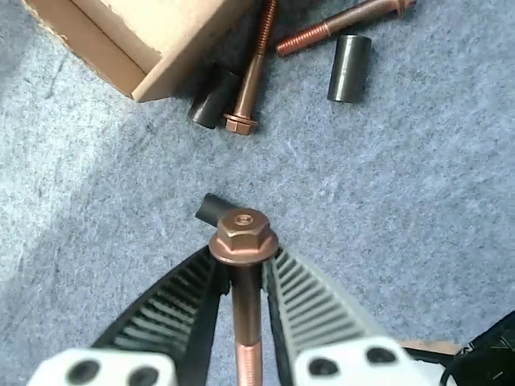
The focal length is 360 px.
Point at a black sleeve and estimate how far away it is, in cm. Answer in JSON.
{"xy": [210, 210], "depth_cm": 22.6}
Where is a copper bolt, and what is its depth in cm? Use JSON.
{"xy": [244, 238], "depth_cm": 11.4}
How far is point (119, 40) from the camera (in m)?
0.21
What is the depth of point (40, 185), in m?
0.25
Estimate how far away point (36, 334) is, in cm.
28.3
